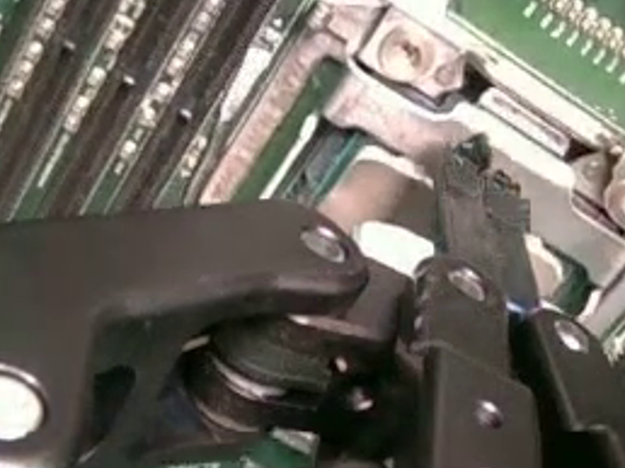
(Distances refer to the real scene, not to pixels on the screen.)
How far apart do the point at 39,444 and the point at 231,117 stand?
9.8cm

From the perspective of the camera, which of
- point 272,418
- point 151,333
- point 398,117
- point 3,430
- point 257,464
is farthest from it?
point 257,464

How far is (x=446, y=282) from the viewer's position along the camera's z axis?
0.395 feet

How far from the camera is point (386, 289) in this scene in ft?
0.407

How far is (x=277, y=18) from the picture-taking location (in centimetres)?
15.3

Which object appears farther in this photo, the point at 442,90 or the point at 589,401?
the point at 442,90

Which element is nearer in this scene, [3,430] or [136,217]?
[3,430]

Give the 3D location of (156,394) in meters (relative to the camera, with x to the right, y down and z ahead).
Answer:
(-0.016, 0.017, 0.102)

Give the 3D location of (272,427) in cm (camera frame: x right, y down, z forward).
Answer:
(-0.5, 2.3, 11.4)

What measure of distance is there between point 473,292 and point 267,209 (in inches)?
1.15

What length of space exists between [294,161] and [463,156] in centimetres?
2.8

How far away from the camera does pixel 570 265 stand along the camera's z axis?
16.3 cm

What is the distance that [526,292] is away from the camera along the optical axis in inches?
5.30

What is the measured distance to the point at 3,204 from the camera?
0.169m

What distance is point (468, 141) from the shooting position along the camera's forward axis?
0.154m

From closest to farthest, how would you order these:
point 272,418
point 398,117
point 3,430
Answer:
point 3,430
point 272,418
point 398,117

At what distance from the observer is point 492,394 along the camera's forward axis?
3.78 inches

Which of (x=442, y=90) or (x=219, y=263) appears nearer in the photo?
(x=219, y=263)

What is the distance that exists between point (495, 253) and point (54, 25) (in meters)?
0.077

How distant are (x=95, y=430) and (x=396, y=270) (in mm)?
49

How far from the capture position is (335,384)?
114 mm

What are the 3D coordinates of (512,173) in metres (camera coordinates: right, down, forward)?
(0.033, -0.010, 0.155)

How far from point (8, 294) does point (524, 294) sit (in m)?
0.076
